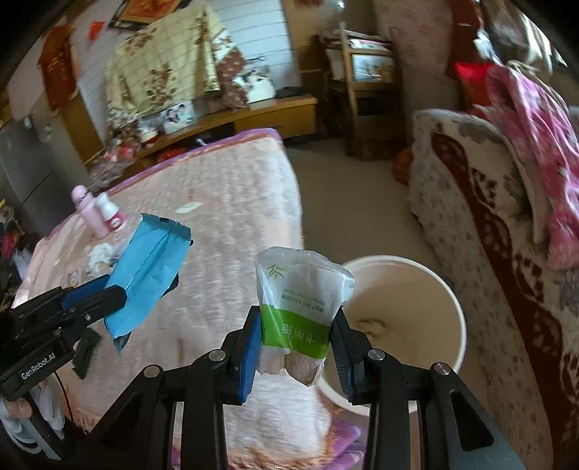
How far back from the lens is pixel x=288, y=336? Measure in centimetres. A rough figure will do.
11cm

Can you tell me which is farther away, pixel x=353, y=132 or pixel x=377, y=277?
Pixel x=353, y=132

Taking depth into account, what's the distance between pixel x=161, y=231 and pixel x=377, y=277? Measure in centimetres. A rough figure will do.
36cm

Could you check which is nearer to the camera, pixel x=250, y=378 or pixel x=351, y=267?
Pixel x=250, y=378

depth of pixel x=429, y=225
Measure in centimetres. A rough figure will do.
74cm

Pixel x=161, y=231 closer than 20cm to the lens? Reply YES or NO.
YES

